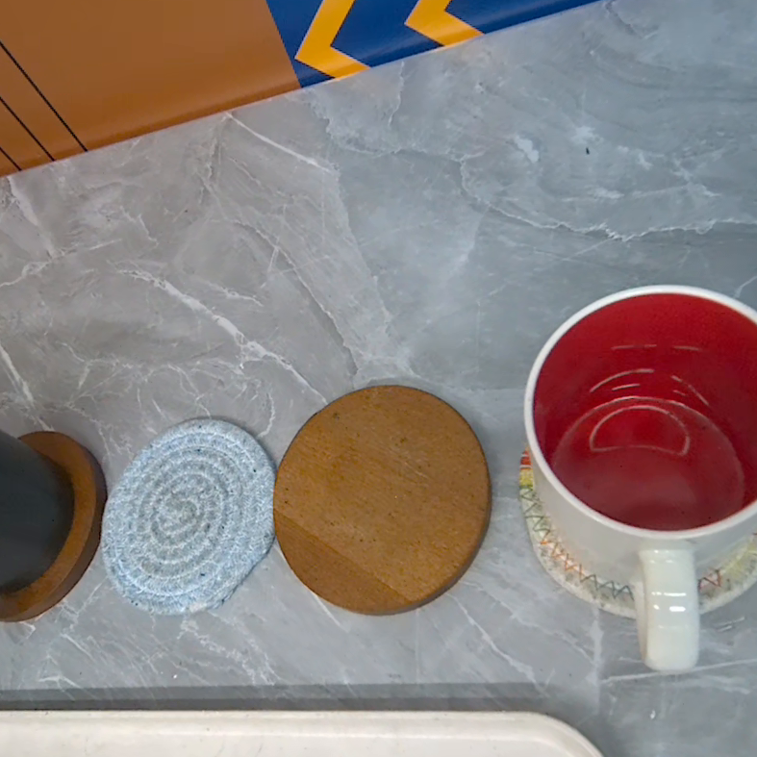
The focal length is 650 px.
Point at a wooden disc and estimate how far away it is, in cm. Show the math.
Position in the image: (383, 476)
Edge pixels: (382, 386), (382, 613)
Size in pixels = 613 − 386 = 227 px
Real size ≈ 10.8 cm
Distance from the camera = focal length × real size ÷ size in pixels = 650 × 10.8 ÷ 227 = 30.9 cm
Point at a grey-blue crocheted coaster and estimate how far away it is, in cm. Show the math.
Position in the image: (190, 500)
Edge pixels: (122, 594), (257, 442)
Size in pixels = √((257 − 122)² + (594 − 442)²) = 203 px
Real size ≈ 10.5 cm
Distance from the camera = focal length × real size ÷ size in pixels = 650 × 10.5 ÷ 203 = 33.6 cm
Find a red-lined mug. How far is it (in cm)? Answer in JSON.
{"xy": [666, 413], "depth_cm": 27.5}
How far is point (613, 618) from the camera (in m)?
0.271
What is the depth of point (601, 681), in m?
0.264
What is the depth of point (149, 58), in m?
0.486
